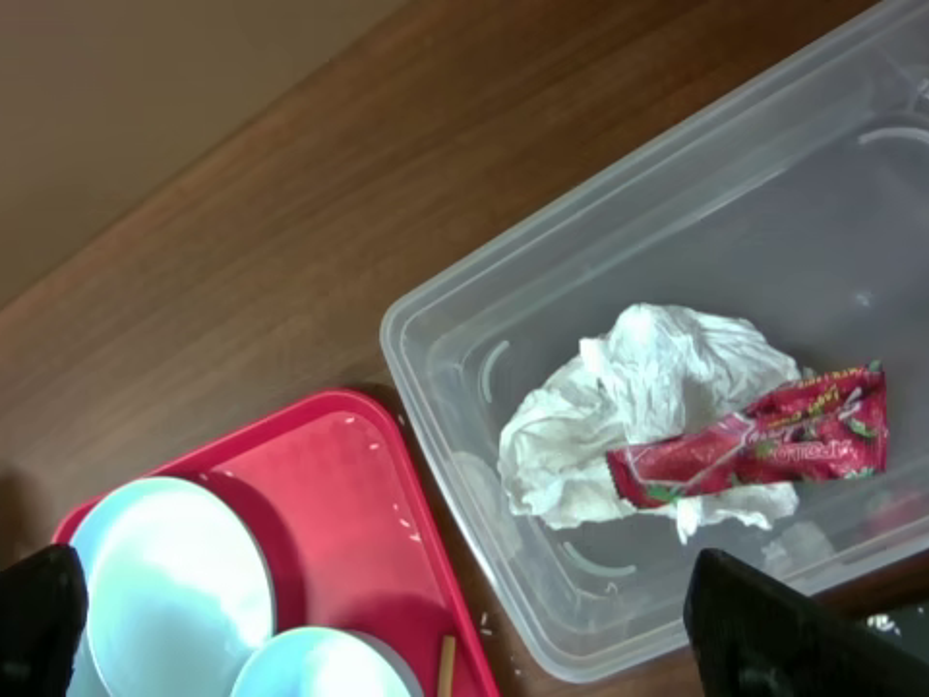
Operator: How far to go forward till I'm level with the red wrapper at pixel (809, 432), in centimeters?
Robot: about 18 centimeters
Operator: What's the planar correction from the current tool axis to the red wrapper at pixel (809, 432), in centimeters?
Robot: 20 centimeters right, 9 centimeters down
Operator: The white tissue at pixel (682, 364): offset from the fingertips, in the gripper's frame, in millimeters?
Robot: 150 millimeters right, 70 millimeters down, 217 millimeters forward
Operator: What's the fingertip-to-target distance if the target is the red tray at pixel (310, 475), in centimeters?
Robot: about 33 centimeters
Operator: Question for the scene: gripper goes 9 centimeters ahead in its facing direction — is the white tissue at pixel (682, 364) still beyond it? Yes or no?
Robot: yes
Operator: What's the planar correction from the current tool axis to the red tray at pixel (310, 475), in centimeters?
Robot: 5 centimeters left, 18 centimeters down
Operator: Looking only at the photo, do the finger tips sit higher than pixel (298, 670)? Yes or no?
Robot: yes
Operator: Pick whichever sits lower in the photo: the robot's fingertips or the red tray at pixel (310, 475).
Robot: the robot's fingertips
